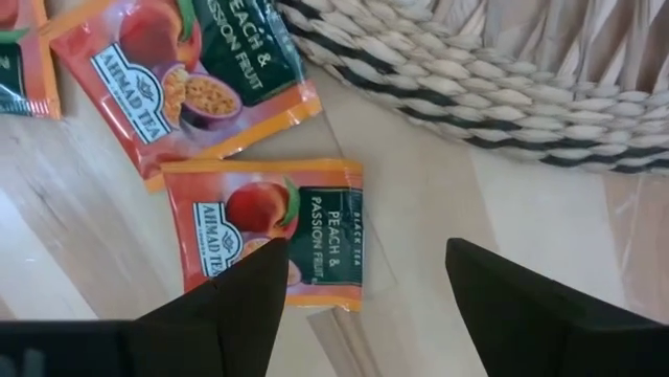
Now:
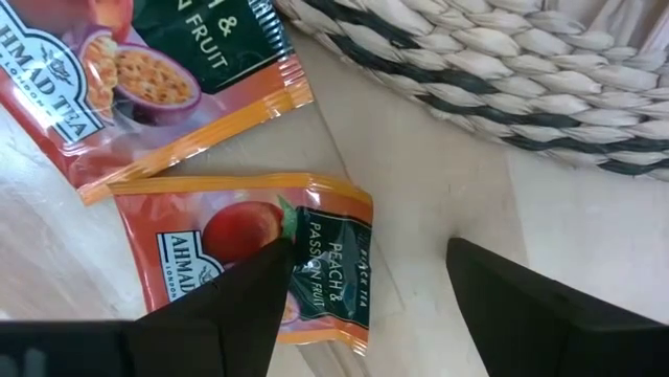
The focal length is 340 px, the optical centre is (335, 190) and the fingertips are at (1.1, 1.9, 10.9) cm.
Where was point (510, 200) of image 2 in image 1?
[476, 187]
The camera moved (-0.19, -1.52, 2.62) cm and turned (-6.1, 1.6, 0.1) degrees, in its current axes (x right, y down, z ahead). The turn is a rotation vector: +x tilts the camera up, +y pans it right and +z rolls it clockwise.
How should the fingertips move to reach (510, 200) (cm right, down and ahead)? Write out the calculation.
Same point in image 1: (476, 187)
Lens distortion: small
Without the rotation = (476, 187) rotated by (6.1, -1.6, -0.1) degrees = (466, 151)
Disparity in y = 151 - 200 = -49 px
Pixels from centre = 151 - 190 = -39 px
Depth = (focal length * move down - pixels from centre * move ahead) / disparity = (340 * (-1.52) - (-39) * 2.62) / (-49) = (-516.8 - (-102.18)) / (-49) = -414.62 / (-49) = 8.5 cm
Right of the camera = (x - centre x) * depth / focal length = (510 - 335) * 8.5 / 340 = 4.4 cm
Down from the camera = (y - centre y) * depth / focal length = (200 - 190) * 8.5 / 340 = 0.2 cm
From the fingertips = (right, down, depth) - fingertips = (4.4, 0.2, 8.5) - (1.1, 1.9, 10.9) = (3.3, -1.7, -2.4) cm
Between the fingers? no
